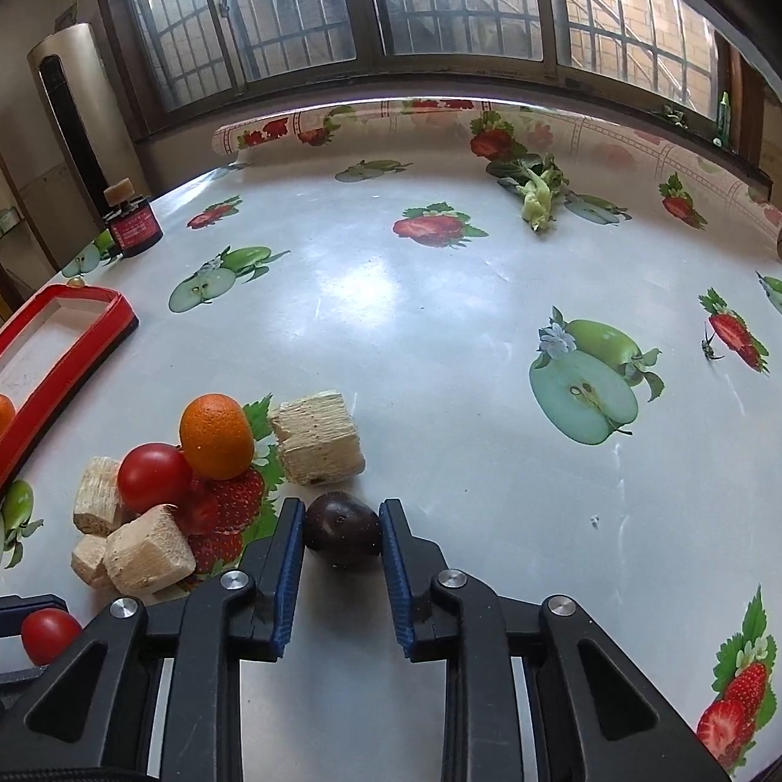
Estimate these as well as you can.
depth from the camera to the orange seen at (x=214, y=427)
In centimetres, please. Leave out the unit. 13.6
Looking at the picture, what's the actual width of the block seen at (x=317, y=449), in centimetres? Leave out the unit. 2.8
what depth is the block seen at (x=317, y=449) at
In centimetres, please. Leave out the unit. 12.5
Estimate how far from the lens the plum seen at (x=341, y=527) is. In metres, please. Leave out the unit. 0.110
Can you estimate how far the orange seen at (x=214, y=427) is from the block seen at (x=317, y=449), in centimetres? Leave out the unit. 4.3
